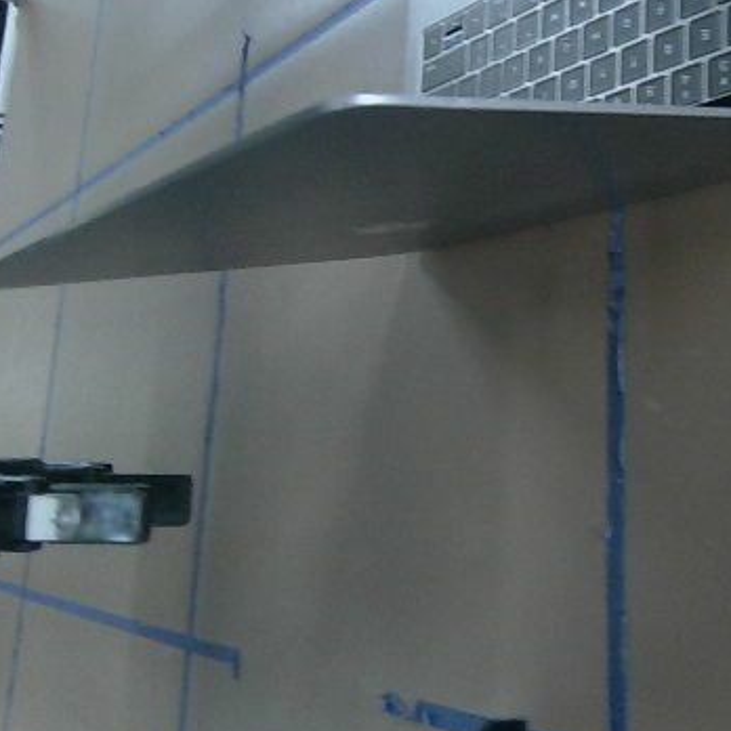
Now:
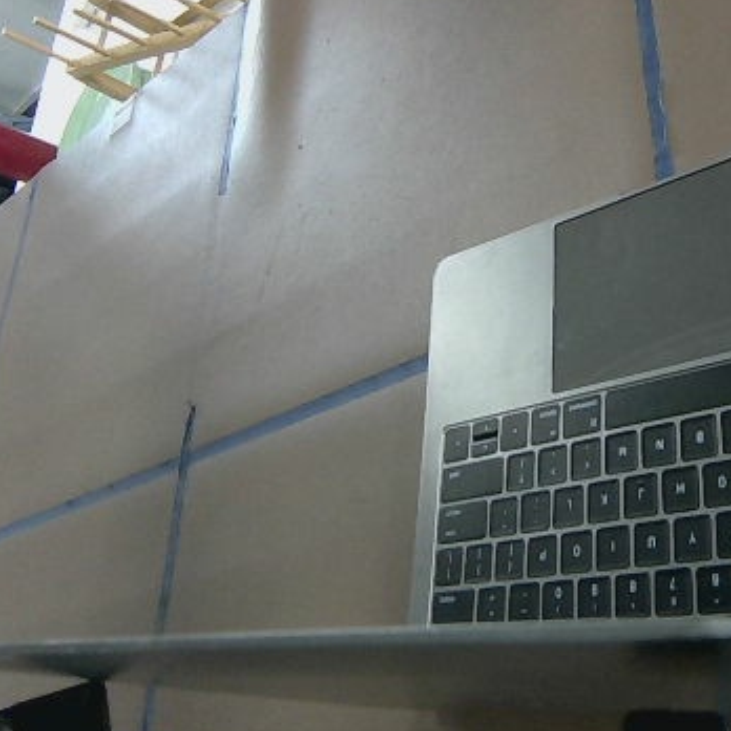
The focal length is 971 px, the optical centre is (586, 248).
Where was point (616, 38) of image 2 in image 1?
out of view
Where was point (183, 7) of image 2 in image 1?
out of view
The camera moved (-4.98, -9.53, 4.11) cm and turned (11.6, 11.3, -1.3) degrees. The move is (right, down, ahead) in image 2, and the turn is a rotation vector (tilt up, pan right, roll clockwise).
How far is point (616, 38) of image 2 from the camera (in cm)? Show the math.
Match in image 1: out of view, so can't triangulate
Estimated depth ≈ 50.5 cm
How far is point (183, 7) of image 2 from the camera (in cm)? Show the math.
Match in image 1: out of view, so can't triangulate
Estimated depth ≈ 109.3 cm
